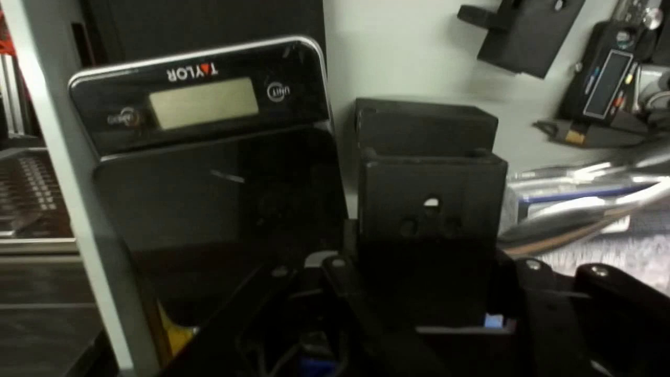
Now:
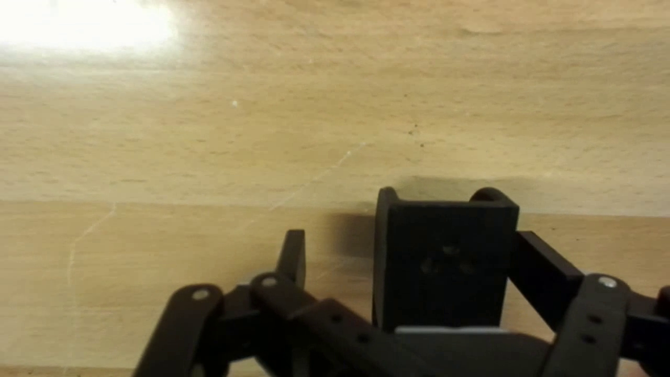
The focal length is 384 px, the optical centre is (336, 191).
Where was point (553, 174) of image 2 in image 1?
out of view
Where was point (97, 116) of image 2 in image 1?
out of view
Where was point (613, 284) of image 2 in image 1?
on the gripper
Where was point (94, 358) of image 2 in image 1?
out of view
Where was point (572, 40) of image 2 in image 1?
out of view
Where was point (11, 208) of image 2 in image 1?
out of view
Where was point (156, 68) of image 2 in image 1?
out of view
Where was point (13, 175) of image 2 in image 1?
out of view
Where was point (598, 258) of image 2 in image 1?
out of view
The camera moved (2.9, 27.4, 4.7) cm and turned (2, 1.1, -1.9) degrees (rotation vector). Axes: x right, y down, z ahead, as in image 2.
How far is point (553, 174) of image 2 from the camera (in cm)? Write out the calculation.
In image 1: out of view, so can't triangulate
Depth by eye ≈ 17.0 cm
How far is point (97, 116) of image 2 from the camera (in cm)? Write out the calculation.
In image 1: out of view, so can't triangulate
Depth by eye ≈ 16.3 cm
